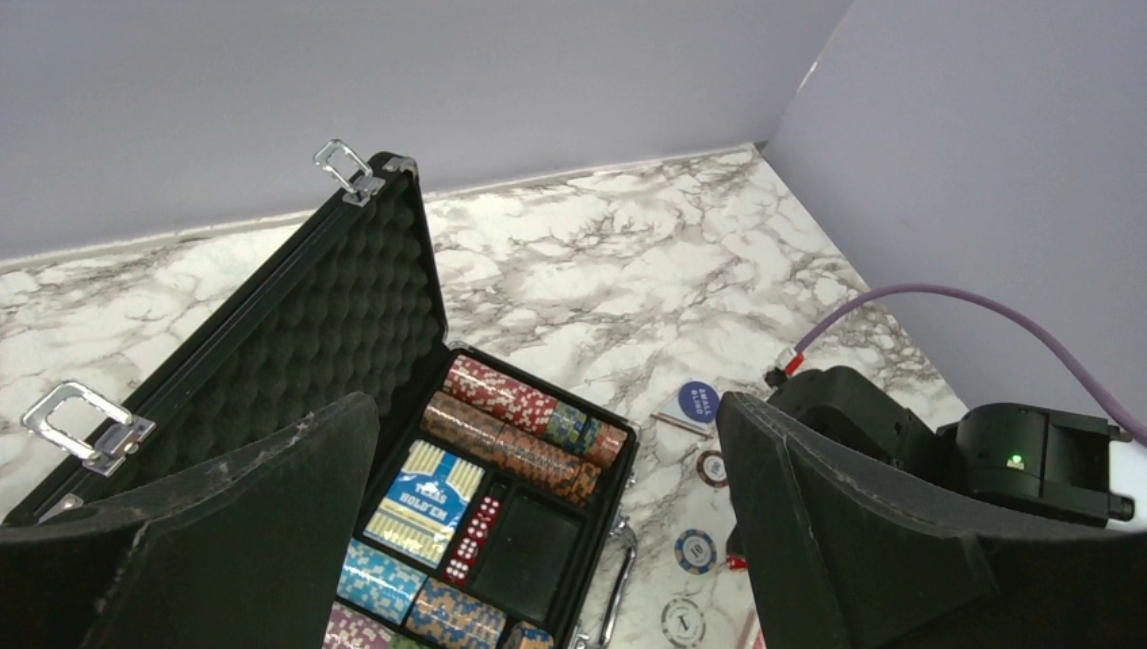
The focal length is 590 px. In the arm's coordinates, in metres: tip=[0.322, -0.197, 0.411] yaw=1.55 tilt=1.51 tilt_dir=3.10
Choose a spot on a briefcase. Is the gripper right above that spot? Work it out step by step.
Briefcase: at (491, 517)
Going straight down, the gripper lands at: (447, 644)
Offset right in the picture: about 0.025 m
Offset up in the picture: about 0.094 m
Picture right, in the arm's axes = (cos(yaw), sin(yaw)) = (cos(1.55), sin(1.55)) = (0.021, 1.000)
Picture up, in the arm's axes = (-sin(yaw), cos(yaw)) = (-1.000, 0.021)
Move = offset right * picture right + offset up * picture up = 0.025 * (0.021, 1.000) + 0.094 * (-1.000, 0.021) = (-0.093, 0.027) m
Target = tip + move = (0.322, -0.197) + (-0.093, 0.027) = (0.229, -0.170) m
Length of the move = sqrt((-0.093)^2 + 0.027^2) = 0.097 m
Lined up (within 0.02 m)? 0.097 >= 0.02, so no
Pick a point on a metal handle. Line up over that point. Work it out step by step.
Metal handle: at (622, 533)
Going straight down, the gripper lands at: (447, 644)
Offset right in the picture: about 0.149 m
Offset up in the picture: about 0.095 m
Picture right, in the arm's axes = (cos(yaw), sin(yaw)) = (cos(1.55), sin(1.55)) = (0.021, 1.000)
Picture up, in the arm's axes = (-sin(yaw), cos(yaw)) = (-1.000, 0.021)
Move = offset right * picture right + offset up * picture up = 0.149 * (0.021, 1.000) + 0.095 * (-1.000, 0.021) = (-0.092, 0.151) m
Target = tip + move = (0.322, -0.197) + (-0.092, 0.151) = (0.230, -0.046) m
Length of the move = sqrt((-0.092)^2 + 0.151^2) = 0.177 m
Already lined up (within 0.02 m)? 0.177 >= 0.02, so no
